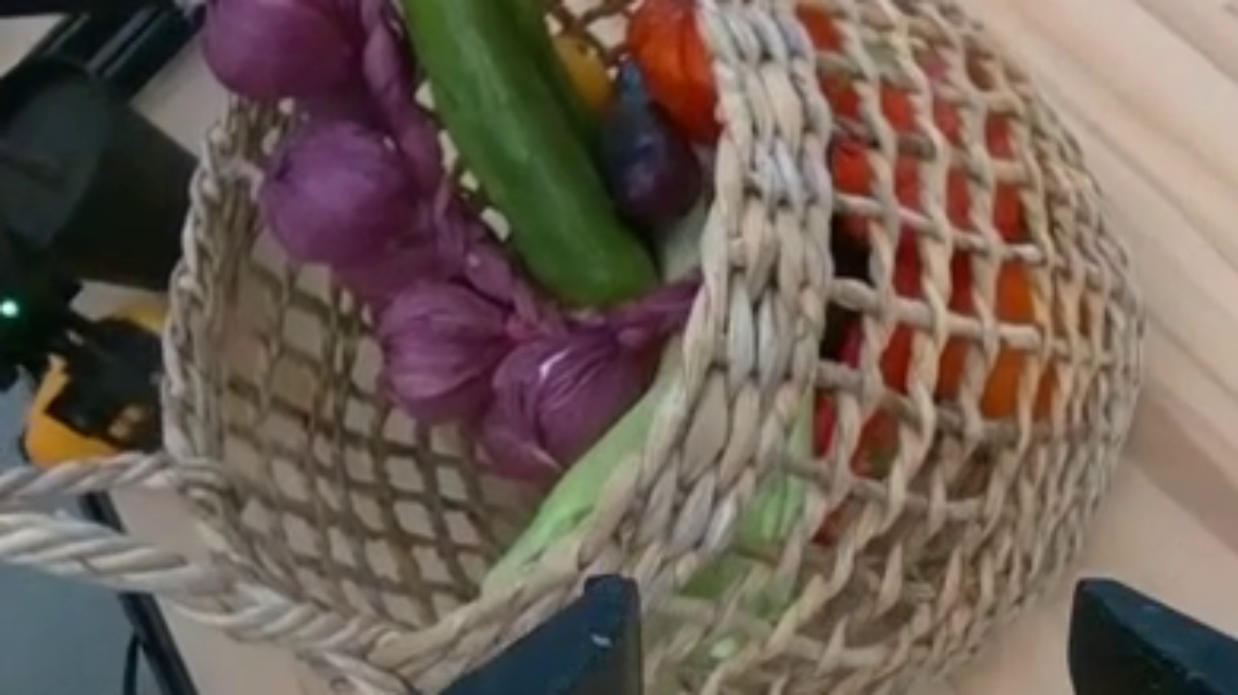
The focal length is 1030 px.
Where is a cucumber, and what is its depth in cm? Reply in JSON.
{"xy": [579, 249], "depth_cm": 35.5}
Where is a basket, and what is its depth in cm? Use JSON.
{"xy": [814, 614], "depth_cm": 27.4}
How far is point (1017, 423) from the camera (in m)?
0.30
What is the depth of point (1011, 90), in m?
0.33
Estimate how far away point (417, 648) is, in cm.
26.7
